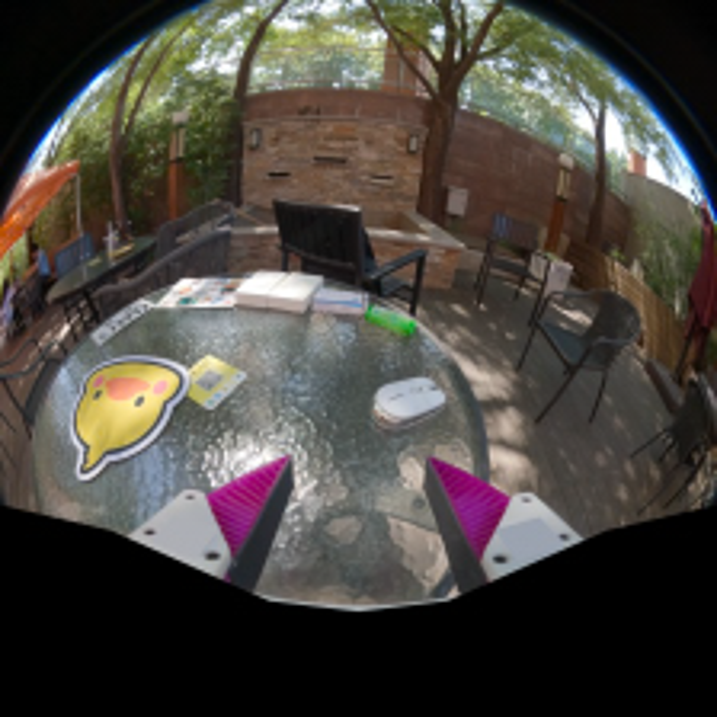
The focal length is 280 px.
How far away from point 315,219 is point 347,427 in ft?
2.858

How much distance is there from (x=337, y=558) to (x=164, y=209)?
4.497m

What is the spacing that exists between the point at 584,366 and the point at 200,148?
4.260 meters

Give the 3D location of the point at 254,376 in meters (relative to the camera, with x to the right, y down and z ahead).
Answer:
(-0.145, 0.026, 0.370)

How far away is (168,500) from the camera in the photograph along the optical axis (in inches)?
8.14

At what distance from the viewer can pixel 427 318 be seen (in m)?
2.044

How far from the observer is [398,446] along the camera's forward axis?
0.305 metres

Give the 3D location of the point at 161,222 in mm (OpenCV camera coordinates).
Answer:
(-2930, -2006, 2983)

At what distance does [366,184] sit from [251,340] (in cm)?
388.6

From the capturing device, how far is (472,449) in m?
0.304

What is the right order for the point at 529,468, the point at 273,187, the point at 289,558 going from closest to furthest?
the point at 289,558, the point at 529,468, the point at 273,187

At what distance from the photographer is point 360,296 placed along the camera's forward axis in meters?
0.553

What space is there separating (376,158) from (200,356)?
157.05 inches

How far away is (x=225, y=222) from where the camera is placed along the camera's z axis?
1532 mm

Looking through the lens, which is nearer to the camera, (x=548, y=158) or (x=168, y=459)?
(x=168, y=459)

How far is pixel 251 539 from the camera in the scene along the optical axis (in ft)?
0.271

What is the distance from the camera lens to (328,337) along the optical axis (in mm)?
457

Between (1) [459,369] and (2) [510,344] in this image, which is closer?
(1) [459,369]

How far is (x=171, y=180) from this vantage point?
7.350 ft

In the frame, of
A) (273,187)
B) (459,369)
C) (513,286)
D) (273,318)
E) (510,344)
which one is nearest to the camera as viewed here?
(459,369)

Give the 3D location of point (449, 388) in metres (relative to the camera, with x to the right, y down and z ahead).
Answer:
(0.130, 0.045, 0.386)

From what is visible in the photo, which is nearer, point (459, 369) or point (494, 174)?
point (459, 369)

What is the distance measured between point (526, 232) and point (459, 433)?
8.815 feet
